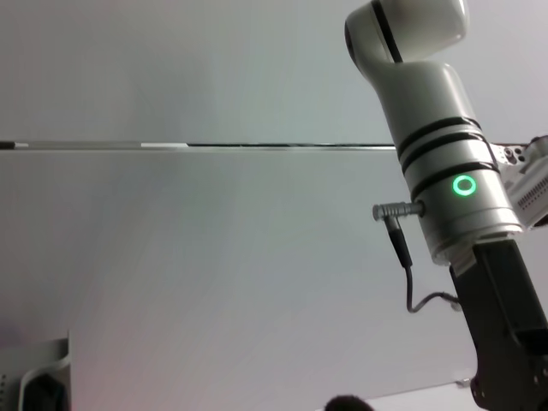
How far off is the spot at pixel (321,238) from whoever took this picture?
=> 26.7 inches or so.
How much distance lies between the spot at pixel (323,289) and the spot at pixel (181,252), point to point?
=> Just about 8.2 inches.
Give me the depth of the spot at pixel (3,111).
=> 19.5 inches from the camera.
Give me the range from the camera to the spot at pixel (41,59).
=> That's 19.5 inches.
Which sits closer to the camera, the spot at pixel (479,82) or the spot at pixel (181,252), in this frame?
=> I'd say the spot at pixel (181,252).
